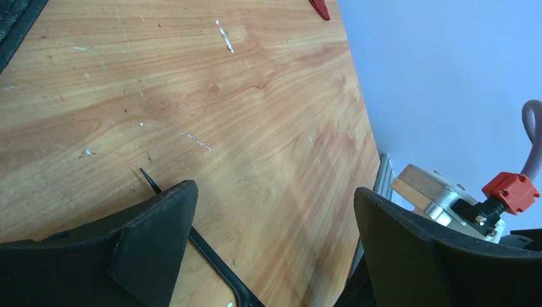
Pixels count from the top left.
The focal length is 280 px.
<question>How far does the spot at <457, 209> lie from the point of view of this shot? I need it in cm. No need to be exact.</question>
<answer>I'd say 17 centimetres.</answer>
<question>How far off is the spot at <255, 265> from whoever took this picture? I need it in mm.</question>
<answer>About 197 millimetres from the camera.</answer>
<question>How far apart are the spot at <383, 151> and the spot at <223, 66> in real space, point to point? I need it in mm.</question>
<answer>~557 millimetres</answer>
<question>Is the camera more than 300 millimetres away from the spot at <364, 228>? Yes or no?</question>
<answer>no</answer>
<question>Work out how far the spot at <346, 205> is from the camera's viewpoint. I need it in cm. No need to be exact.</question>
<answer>Around 37 centimetres.</answer>
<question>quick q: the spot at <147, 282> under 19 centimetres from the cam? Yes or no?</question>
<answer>yes</answer>
